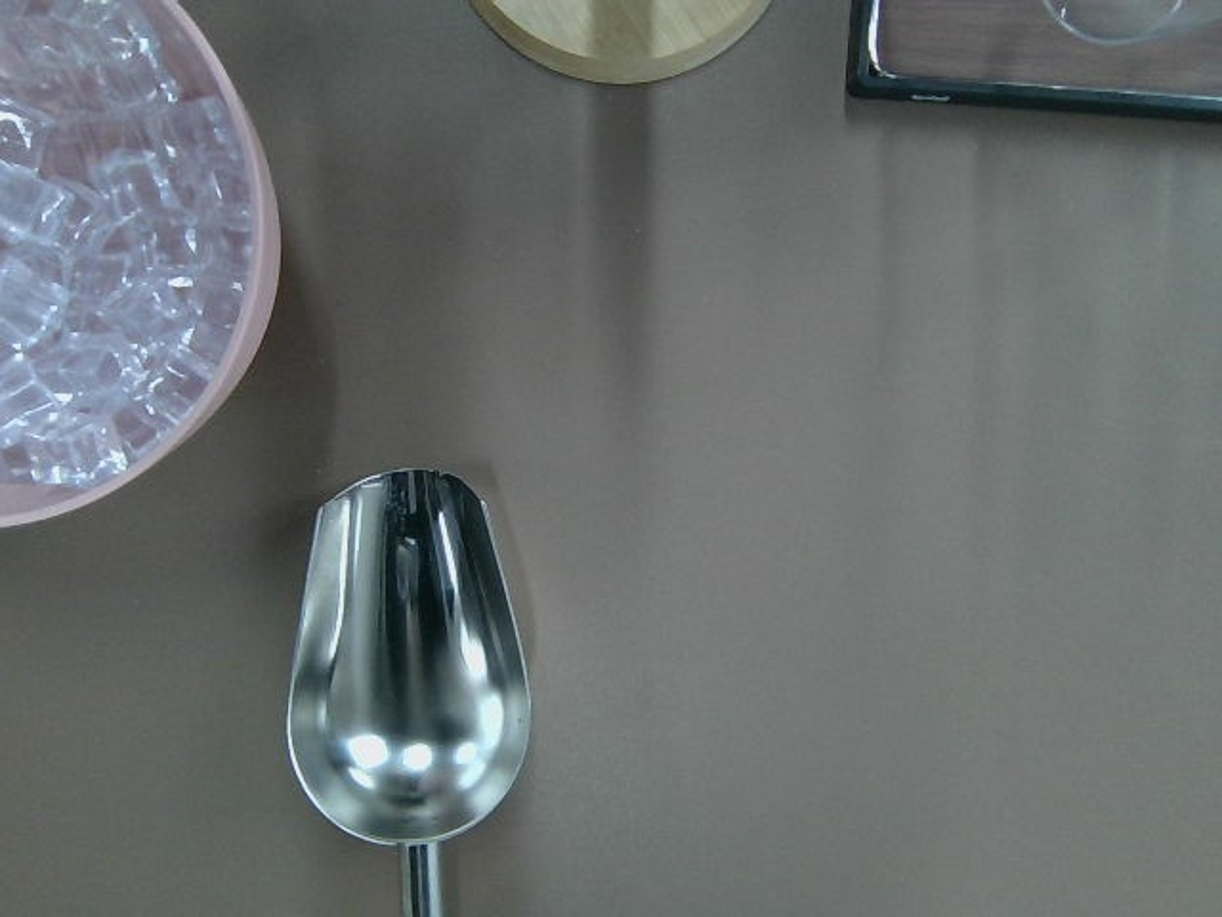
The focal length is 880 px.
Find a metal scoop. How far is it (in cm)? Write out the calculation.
Position in the image: (409, 698)
Opposite edges: (291, 693), (527, 693)
Size in pixels = 527 − 291 = 236 px
Actual size ≈ 9.5 cm
Depth = focal length × actual size / size in pixels = 880 × 9.5 / 236 = 35.4 cm
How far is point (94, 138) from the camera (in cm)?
32.2
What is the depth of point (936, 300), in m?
0.381
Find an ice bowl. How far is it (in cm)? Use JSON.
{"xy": [138, 201], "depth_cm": 32.2}
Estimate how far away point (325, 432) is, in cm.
38.0
